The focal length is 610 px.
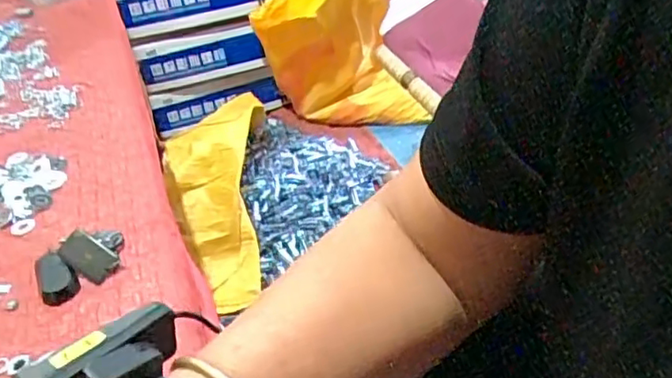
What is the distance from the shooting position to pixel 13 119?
74.6 cm

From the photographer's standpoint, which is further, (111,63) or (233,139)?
(233,139)

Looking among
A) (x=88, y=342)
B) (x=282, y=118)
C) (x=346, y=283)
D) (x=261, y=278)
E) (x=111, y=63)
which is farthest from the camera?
(x=282, y=118)

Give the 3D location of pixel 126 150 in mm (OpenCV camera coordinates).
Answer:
(-232, -43, 664)

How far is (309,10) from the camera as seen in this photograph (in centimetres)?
146.2

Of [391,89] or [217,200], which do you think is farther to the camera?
[391,89]

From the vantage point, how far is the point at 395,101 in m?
1.447

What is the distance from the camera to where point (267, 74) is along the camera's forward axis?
1.532 meters

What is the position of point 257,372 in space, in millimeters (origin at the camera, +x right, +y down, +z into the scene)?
(-35, 82, 272)

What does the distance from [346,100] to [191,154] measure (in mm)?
473

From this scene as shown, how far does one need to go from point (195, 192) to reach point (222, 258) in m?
0.138

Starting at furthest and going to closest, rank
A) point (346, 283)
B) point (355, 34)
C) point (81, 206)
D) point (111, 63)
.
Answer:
point (355, 34) > point (111, 63) > point (81, 206) > point (346, 283)

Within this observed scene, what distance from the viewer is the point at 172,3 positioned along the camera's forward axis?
143.8cm

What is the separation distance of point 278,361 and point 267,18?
125.4 cm

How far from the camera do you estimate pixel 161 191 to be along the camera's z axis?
613 mm

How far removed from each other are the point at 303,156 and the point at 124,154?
0.681 meters

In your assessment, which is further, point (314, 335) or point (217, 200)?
point (217, 200)

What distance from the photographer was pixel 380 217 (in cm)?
34.7

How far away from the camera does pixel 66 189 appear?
605 millimetres

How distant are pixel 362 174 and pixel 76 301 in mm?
839

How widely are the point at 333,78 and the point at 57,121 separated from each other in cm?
77.7

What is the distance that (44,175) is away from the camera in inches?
24.69

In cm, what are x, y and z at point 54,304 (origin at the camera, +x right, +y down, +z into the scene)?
(-22.5, 9.2, 48.0)
